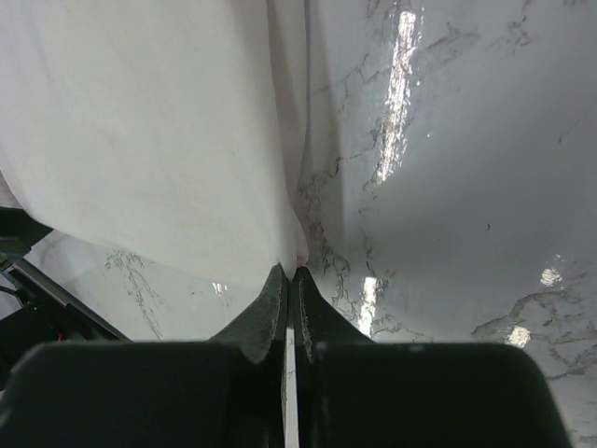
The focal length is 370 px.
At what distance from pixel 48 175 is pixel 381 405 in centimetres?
24.7

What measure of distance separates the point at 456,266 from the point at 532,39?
2.51 inches

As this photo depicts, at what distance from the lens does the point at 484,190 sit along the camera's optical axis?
0.323 ft

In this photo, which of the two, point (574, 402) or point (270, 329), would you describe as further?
point (574, 402)

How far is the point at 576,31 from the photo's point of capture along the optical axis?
0.243ft

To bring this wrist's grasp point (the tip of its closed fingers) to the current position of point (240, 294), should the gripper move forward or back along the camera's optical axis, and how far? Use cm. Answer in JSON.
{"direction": "forward", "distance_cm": 4.6}

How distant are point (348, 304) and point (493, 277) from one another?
0.059m

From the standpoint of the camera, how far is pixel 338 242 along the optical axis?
0.137 metres

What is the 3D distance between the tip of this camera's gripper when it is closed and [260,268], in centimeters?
1.8

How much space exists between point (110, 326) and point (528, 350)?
0.378 meters

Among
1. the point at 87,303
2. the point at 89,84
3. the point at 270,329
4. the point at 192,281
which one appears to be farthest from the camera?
the point at 87,303

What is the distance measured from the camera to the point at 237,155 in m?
0.132

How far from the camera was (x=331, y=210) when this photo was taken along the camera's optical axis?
132 millimetres

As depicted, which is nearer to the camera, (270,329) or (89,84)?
(270,329)

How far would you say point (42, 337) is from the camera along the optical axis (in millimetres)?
443

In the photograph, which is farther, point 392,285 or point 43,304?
point 43,304

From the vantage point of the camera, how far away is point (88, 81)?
162 mm

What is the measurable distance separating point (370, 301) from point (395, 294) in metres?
0.012

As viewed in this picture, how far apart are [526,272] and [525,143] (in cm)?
3.7

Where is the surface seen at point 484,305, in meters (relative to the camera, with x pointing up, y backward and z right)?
(-0.026, -0.114, 0.059)

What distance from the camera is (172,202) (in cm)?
16.8

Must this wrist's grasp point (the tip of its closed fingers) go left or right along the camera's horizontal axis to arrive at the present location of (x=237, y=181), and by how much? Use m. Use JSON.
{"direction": "left", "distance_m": 0.020}

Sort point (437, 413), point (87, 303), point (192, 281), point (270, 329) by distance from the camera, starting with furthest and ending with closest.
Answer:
1. point (87, 303)
2. point (192, 281)
3. point (270, 329)
4. point (437, 413)

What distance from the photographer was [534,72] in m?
0.081

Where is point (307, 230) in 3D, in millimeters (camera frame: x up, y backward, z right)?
(-2, -144, 4)

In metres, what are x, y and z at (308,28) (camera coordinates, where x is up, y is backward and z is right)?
(0.058, -0.106, 0.003)

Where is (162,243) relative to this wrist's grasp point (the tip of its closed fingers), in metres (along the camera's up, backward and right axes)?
(0.011, -0.040, -0.068)
